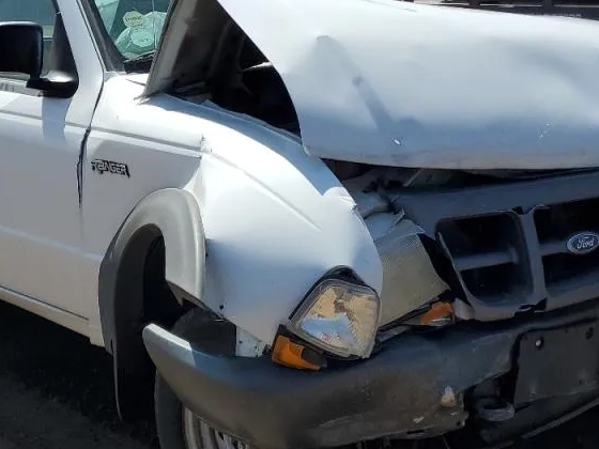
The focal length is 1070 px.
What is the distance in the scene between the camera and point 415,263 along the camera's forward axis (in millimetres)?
2845

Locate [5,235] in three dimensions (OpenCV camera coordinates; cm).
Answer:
(-110, 4, 395)

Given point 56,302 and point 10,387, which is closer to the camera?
point 56,302

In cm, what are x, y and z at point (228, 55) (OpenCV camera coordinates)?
(-23, -54, 342)

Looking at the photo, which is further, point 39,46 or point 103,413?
point 103,413

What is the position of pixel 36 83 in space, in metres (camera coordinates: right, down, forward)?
(-0.92, -0.49, 3.69)

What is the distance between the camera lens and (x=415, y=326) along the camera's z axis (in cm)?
291

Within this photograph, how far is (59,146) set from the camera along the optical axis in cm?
364

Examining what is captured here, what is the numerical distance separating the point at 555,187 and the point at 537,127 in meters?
0.20

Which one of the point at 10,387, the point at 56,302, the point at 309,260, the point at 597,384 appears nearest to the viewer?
the point at 309,260

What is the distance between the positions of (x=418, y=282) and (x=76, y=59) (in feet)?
5.15

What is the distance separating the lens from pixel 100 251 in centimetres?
353

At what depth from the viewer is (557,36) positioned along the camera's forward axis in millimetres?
3307

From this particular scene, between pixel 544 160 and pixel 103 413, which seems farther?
pixel 103 413

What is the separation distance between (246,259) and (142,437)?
1670mm

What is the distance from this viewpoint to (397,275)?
111 inches

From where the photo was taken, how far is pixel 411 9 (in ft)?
10.9

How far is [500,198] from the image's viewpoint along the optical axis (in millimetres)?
3003

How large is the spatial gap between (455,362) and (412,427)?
0.66ft

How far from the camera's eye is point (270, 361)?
279 centimetres

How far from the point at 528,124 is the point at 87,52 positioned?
61.3 inches

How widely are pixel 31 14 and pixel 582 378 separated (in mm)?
2364

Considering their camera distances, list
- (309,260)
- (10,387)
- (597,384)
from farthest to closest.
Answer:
(10,387) → (597,384) → (309,260)
